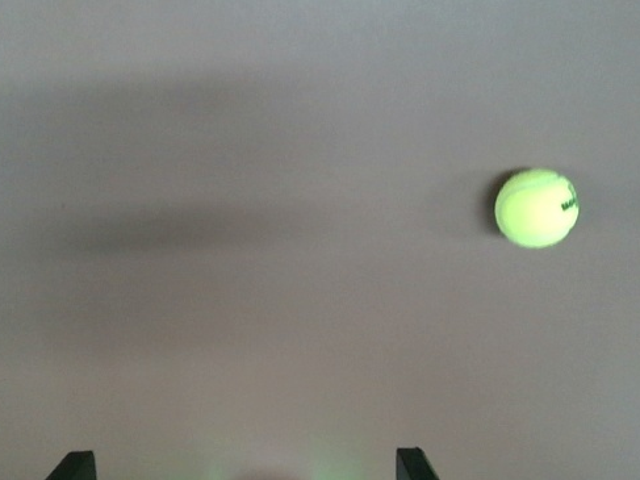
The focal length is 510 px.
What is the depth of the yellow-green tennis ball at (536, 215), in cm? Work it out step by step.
Physical size ~ 7.1 cm
Edges: (536, 168), (536, 247)
Apparent size = 247 - 168 = 79 px
Distance = focal length * physical size / apparent size = 510 * 7.1 / 79 = 45.8 cm
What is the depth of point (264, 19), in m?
0.41
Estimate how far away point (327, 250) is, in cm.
51.0
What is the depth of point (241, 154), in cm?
46.6
